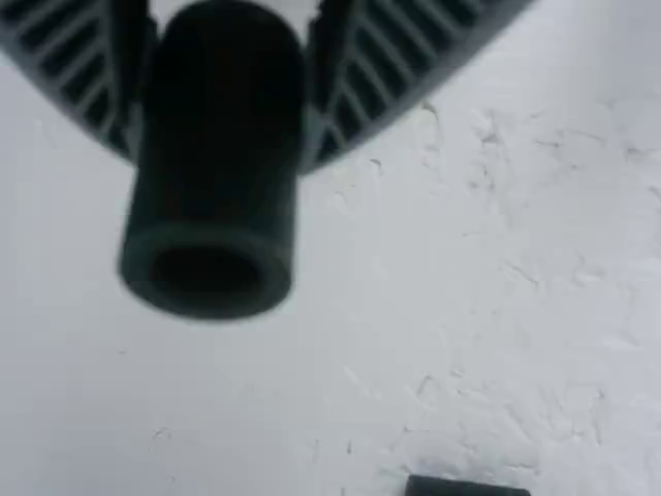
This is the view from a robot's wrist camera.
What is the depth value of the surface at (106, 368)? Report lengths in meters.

0.266 m

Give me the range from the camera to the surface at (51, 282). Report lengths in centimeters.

27.2 cm

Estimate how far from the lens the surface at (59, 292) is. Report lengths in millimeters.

271 mm

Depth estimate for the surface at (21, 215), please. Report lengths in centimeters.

27.6 cm

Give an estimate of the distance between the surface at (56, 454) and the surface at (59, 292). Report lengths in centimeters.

8.9 cm

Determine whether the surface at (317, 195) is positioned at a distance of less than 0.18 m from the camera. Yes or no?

no

